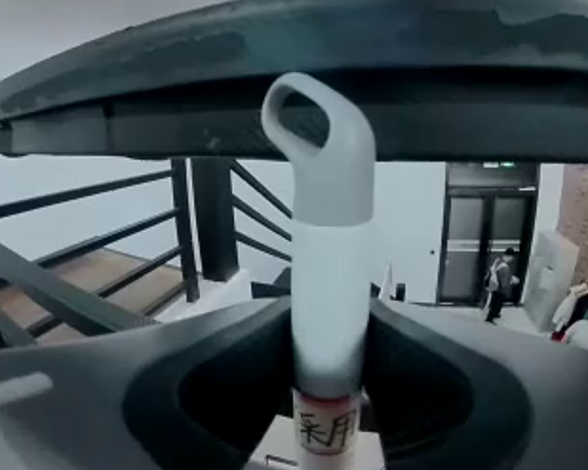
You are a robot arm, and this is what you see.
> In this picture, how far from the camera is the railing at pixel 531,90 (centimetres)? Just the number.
7.5
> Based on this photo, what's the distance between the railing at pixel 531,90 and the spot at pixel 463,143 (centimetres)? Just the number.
3.4
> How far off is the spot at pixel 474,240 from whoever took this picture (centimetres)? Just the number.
497.6
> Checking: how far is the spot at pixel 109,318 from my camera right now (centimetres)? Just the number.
26.6
